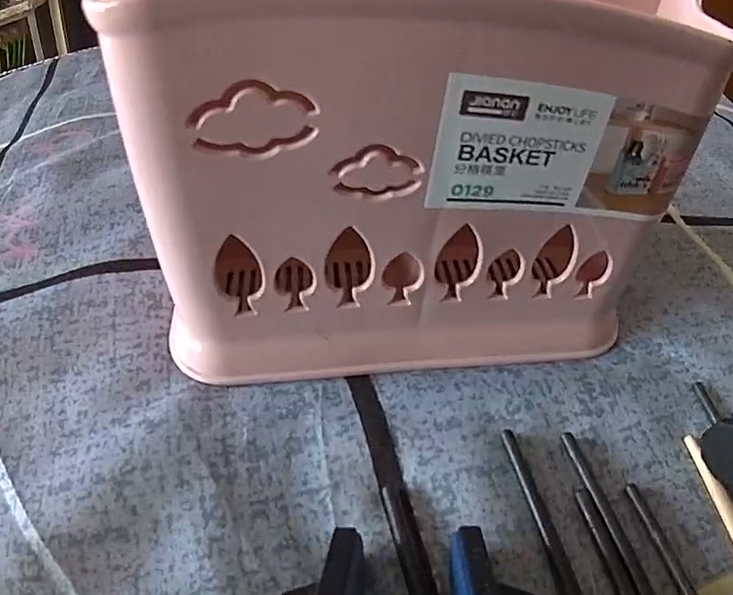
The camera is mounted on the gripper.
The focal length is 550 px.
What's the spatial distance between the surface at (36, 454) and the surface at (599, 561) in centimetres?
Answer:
15.5 centimetres.
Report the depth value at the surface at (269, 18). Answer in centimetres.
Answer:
9.0 centimetres.
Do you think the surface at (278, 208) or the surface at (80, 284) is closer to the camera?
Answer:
The surface at (278, 208).
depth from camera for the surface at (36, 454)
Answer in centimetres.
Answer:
13.1 centimetres.
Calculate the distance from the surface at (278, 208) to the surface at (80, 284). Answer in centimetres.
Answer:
10.0 centimetres.
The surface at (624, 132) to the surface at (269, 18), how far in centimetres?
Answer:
8.1 centimetres.
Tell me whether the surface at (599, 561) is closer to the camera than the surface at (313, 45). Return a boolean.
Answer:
False
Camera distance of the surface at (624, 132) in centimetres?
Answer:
11.5 centimetres.
